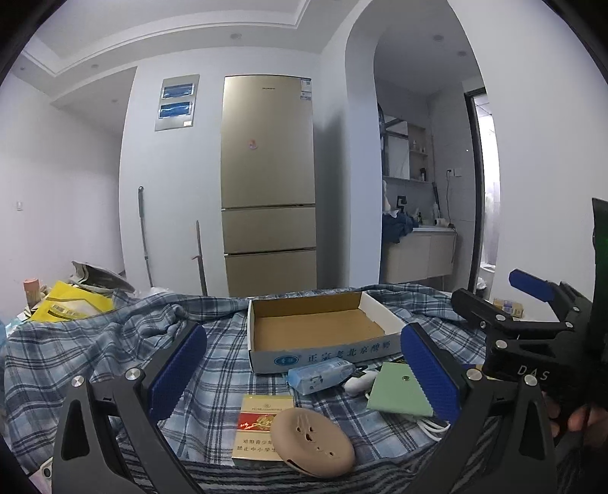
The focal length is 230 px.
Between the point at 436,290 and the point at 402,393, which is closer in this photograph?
the point at 402,393

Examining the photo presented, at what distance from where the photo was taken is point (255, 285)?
1311mm

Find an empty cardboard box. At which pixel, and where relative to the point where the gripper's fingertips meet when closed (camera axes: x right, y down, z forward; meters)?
(315, 330), offset (0.021, 0.100, 0.279)

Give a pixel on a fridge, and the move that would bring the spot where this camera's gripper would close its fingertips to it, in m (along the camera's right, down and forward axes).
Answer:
[268,182], offset (-0.195, -0.438, 1.089)

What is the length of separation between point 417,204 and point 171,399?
2.345 m

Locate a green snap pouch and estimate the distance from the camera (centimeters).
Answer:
(399, 387), 21.5 centimeters

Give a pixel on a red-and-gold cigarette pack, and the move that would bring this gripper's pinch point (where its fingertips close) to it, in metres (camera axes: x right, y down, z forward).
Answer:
(260, 429), offset (-0.041, 0.127, 0.042)

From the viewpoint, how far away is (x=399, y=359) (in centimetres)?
28.1

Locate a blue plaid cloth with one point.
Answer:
(95, 342)

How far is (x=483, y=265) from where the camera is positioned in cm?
203.0

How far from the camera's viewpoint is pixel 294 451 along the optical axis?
0.128 meters

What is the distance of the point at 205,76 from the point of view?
1.368 m

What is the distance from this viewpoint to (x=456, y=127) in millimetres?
1649

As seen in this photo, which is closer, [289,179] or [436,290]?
[436,290]

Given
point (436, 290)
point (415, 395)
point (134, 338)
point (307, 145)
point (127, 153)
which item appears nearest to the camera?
point (415, 395)

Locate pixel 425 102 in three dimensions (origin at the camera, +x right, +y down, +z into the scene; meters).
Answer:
(1.331, -1.699, 1.893)

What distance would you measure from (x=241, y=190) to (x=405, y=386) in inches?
46.64

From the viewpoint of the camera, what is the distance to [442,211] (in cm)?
203.0

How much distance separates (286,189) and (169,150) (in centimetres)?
105.8

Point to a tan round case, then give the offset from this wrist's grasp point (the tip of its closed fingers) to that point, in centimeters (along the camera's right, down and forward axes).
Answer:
[313,443], offset (0.8, 11.9, 1.7)

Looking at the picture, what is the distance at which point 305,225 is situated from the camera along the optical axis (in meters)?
1.319

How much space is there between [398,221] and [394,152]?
0.802m

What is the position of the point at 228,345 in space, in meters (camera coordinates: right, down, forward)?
(-0.128, 0.151, 0.360)
